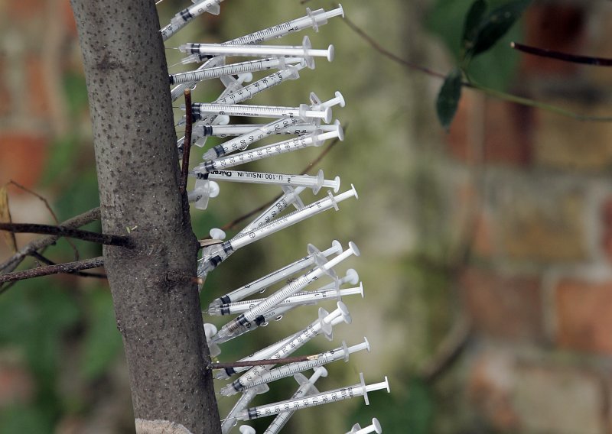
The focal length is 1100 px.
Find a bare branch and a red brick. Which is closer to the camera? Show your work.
Bare branch: at (262, 361), depth ≈ 66.4 cm
Red brick: at (493, 131), depth ≈ 123.3 cm
Compare the depths: 66.4 < 123.3
Closer to the camera: bare branch
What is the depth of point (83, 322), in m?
1.604
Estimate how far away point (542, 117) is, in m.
1.196
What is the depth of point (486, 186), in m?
1.253
